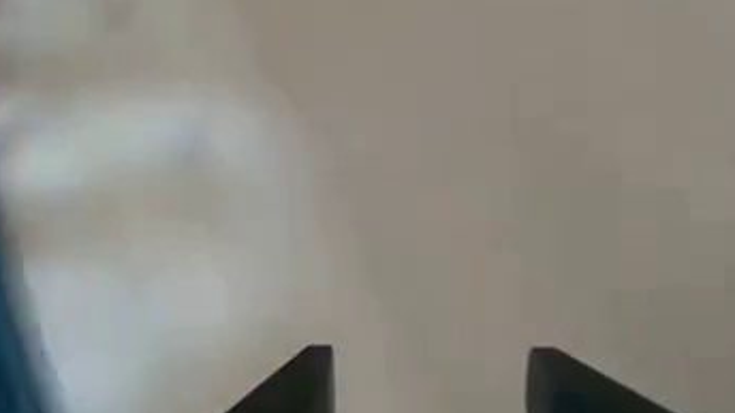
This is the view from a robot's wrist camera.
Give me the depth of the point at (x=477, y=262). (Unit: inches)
That's 8 in.
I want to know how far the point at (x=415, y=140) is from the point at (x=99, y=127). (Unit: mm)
Roughly 225 mm.
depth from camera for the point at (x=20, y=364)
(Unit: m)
The point at (x=20, y=364) sits about 0.47 m away.
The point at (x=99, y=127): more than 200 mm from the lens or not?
yep
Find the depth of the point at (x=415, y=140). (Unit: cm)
I'd say 21 cm.
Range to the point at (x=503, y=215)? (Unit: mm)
184 mm or so.
